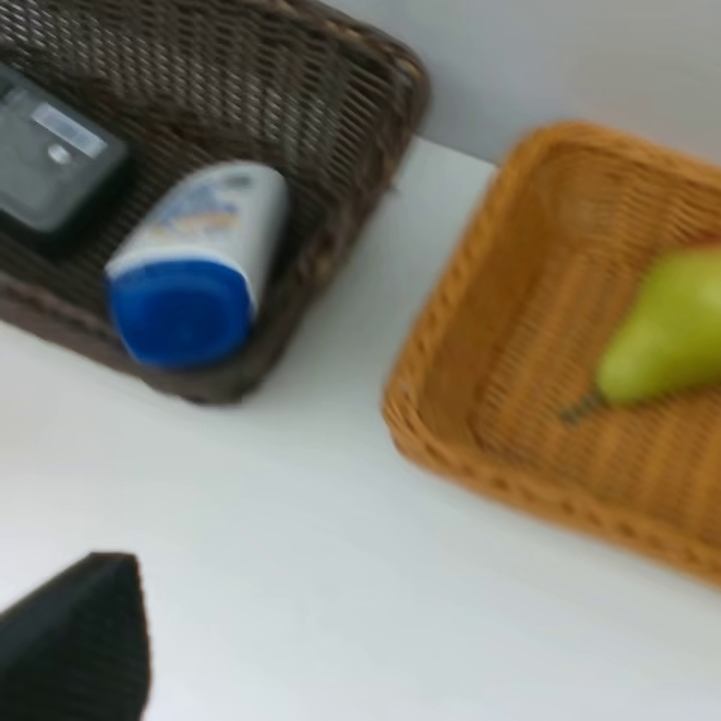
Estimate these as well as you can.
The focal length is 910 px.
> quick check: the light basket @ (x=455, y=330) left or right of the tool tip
left
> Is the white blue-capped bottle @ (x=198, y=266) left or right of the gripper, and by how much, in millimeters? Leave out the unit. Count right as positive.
-109
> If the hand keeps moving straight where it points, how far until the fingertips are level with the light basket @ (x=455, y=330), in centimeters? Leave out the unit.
27.1
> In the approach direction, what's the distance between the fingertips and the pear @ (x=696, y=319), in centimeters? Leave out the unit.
26.9
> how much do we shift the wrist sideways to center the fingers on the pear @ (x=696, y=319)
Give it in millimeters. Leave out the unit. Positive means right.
87
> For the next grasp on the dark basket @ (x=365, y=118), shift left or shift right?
left
